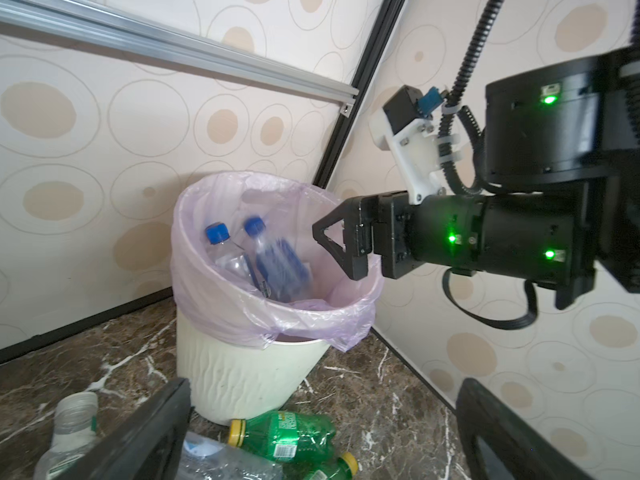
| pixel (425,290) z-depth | 0.661 meters |
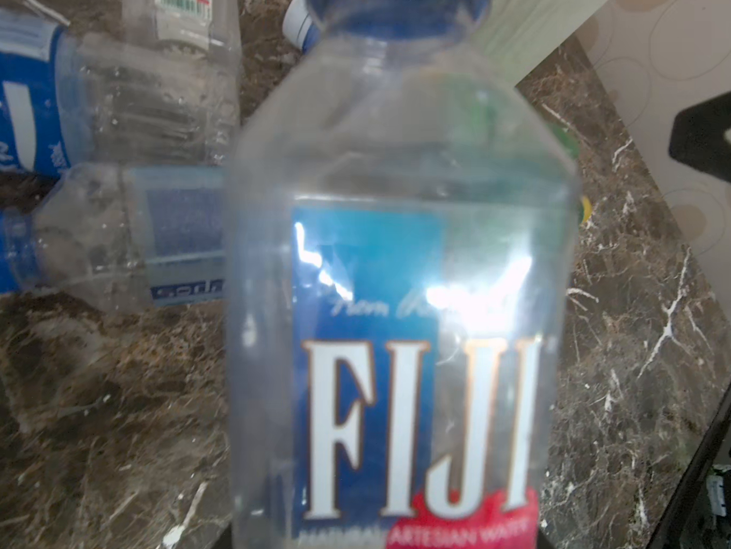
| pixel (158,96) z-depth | 0.178 meters |
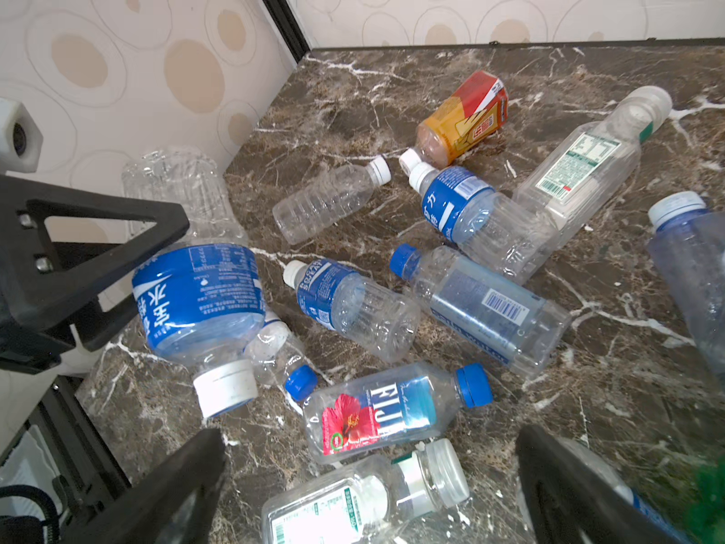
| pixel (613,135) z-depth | 0.260 meters |
